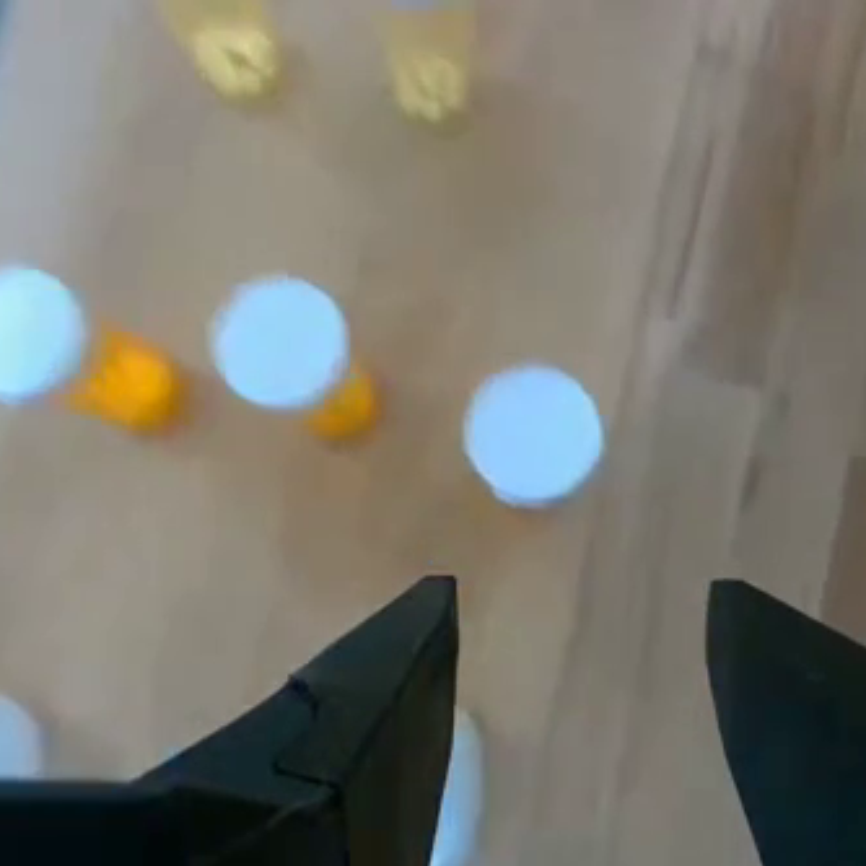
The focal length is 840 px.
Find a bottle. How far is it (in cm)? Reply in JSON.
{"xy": [237, 47], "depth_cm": 22.7}
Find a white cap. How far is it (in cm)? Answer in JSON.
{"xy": [530, 418], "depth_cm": 16.6}
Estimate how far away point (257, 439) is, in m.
0.228
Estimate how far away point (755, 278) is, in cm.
38.3
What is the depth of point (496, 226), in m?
0.234
